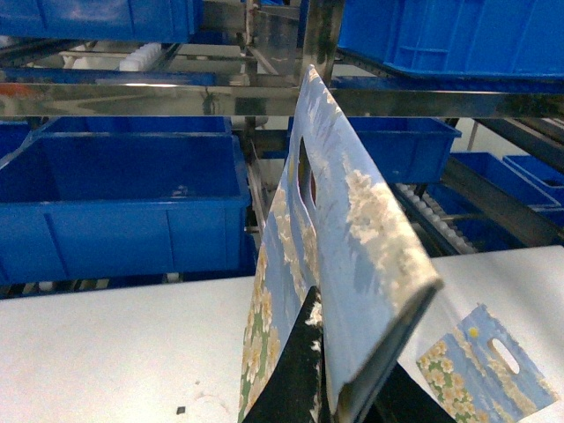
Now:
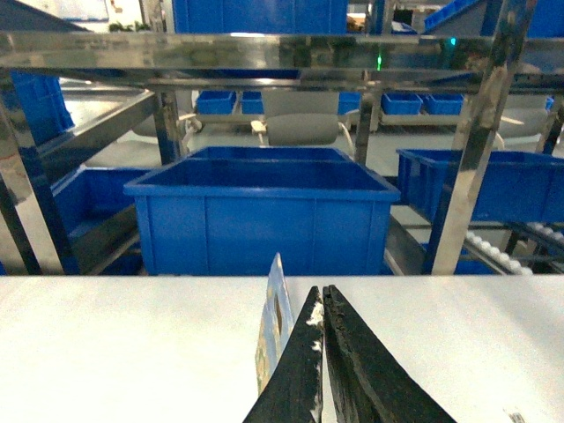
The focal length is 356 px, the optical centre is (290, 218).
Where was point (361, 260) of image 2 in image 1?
[217, 256]
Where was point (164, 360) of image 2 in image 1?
out of view
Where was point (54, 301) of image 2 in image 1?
out of view
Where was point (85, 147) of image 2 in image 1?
out of view
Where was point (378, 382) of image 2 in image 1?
on the gripper
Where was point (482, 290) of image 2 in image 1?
hidden
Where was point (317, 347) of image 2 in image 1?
on the gripper
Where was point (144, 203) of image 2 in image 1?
out of view
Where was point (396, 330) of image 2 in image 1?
[230, 337]
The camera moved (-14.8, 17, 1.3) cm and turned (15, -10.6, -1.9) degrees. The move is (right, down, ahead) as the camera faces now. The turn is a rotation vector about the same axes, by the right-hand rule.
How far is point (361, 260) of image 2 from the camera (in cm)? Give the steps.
Match in image 1: (217, 256)
Lens distortion: small
Without the rotation = (217, 256) rotated by (-15, 10.6, 1.9) degrees = (279, 352)
Shift in y = 352 − 260 = 92 px
Pixels from centre = 352 − 218 = 134 px
Depth = (focal length × move down − pixels from centre × move ahead) ÷ shift = (356 × 17 − 134 × 1.3) ÷ 92 = (6052 − 174.2) ÷ 92 = 5877.8 ÷ 92 = 63.9 cm
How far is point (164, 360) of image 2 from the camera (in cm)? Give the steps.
Match in image 1: out of view, so can't triangulate
Depth ≈ 42.7 cm
